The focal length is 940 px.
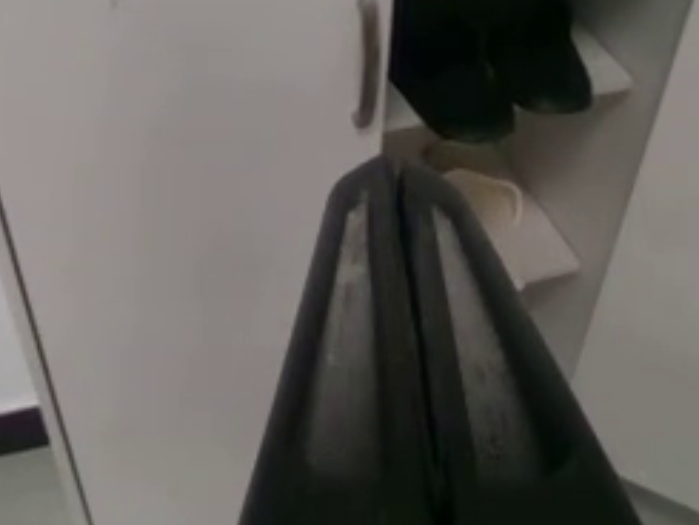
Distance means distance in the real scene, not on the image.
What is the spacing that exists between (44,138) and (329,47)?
14.9cm

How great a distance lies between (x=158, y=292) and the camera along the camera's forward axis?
1.829ft

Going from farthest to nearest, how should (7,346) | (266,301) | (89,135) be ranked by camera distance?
(7,346) → (266,301) → (89,135)

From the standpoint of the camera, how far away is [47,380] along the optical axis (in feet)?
1.882

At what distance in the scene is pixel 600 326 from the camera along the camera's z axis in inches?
29.45

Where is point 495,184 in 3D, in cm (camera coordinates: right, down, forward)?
(12.2, -6.7, 80.0)

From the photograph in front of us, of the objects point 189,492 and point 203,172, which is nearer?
point 203,172

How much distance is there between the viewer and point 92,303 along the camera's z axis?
544 mm

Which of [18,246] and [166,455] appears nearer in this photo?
[18,246]

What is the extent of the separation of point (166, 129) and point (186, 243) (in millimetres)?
83

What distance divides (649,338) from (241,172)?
15.03 inches

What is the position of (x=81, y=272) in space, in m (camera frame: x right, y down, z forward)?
(-0.151, 0.005, 0.525)

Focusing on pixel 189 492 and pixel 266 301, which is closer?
pixel 266 301

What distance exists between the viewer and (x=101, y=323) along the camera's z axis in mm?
558

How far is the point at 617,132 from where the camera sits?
690 mm

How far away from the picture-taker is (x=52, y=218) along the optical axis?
49.2 cm

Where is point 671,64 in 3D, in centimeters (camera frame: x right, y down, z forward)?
(20.7, -12.8, 60.8)

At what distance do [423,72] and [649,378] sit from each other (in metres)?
0.318

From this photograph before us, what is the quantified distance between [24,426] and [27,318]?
477 mm

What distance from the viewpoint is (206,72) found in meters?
0.463

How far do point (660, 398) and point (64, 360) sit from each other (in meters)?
0.473

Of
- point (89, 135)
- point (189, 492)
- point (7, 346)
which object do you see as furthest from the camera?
point (7, 346)

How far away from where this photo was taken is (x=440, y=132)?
60.5 centimetres
